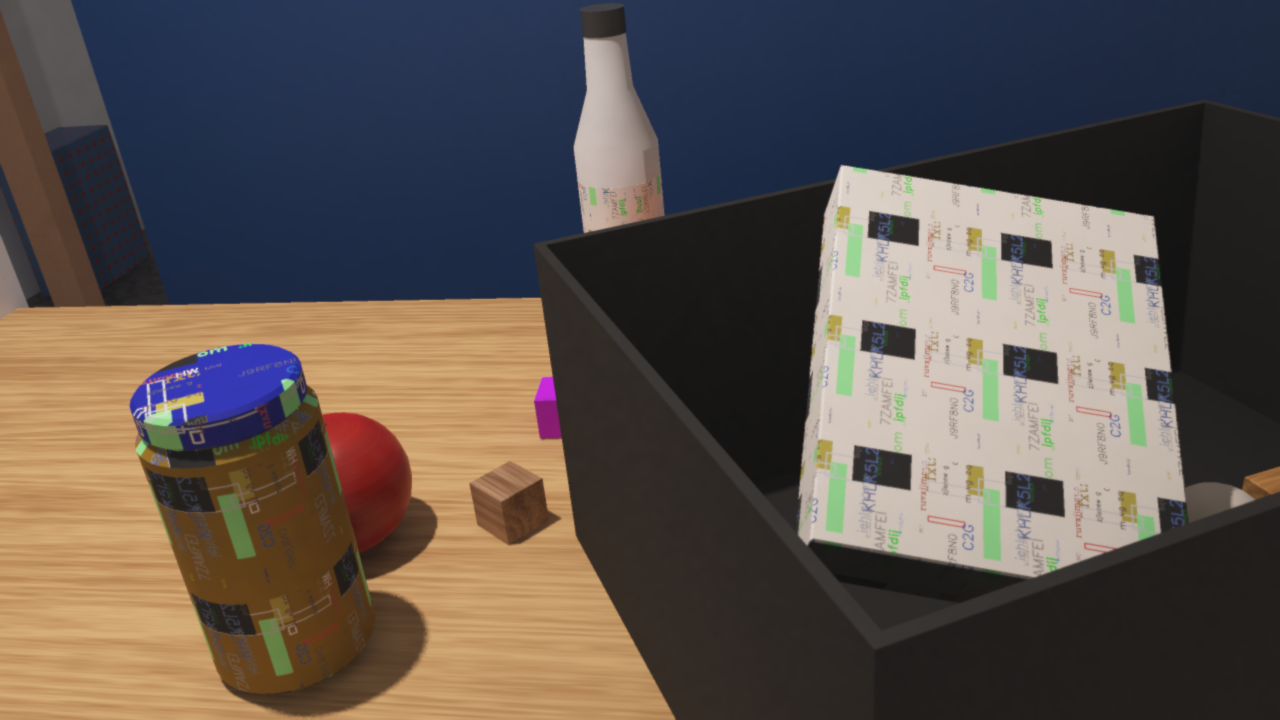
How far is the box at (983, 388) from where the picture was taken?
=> 38.1 cm
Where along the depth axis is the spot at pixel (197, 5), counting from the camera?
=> 103.3 cm
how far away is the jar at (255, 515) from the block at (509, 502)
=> 15.4 cm
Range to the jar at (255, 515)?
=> 44.0 cm
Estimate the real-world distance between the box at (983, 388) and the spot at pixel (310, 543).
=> 28.7 cm
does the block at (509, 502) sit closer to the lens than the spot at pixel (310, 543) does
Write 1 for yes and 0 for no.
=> 0
